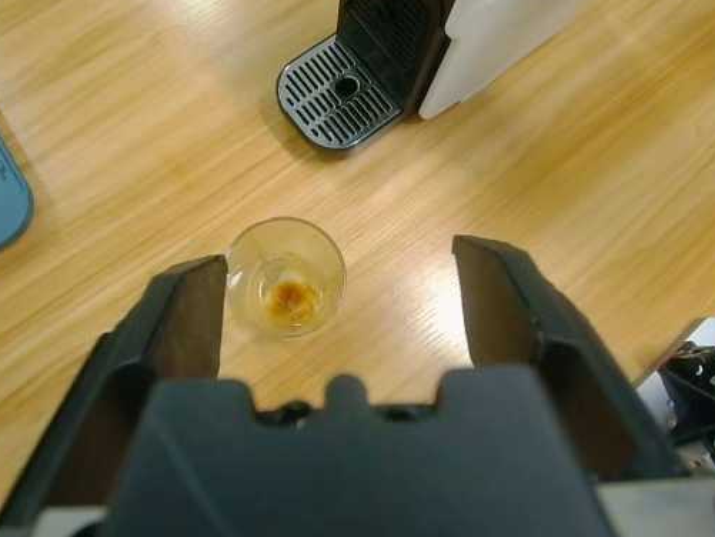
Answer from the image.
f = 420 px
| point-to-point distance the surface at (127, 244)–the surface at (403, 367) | 229 mm |
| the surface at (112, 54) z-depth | 343 mm |
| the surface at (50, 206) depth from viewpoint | 310 mm |
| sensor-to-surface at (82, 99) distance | 332 mm |
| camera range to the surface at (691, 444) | 325 mm |
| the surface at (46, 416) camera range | 278 mm |
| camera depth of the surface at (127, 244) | 312 mm |
